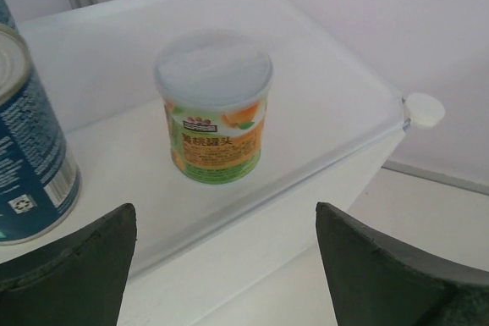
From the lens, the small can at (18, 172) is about 17.4cm away.
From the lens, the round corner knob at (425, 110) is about 30.0cm away.
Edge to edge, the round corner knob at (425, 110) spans 3.5cm.
